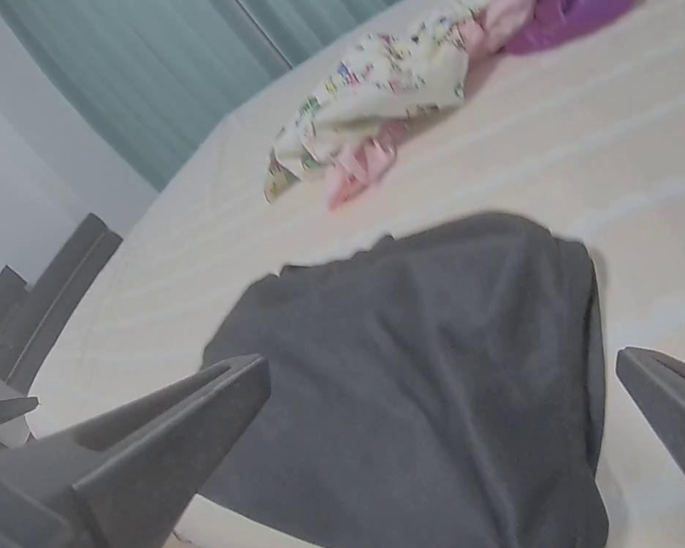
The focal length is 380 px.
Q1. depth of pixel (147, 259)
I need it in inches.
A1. 35.4 inches

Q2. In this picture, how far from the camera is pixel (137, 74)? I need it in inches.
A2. 79.3 inches

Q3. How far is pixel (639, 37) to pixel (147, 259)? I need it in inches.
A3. 39.9 inches

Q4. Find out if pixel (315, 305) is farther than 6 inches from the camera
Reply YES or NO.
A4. YES

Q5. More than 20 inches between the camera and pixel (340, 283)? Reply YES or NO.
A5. NO

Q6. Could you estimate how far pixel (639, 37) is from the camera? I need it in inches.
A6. 9.4 inches

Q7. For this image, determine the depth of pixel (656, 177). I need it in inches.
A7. 7.0 inches

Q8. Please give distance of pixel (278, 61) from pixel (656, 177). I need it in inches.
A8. 76.3 inches

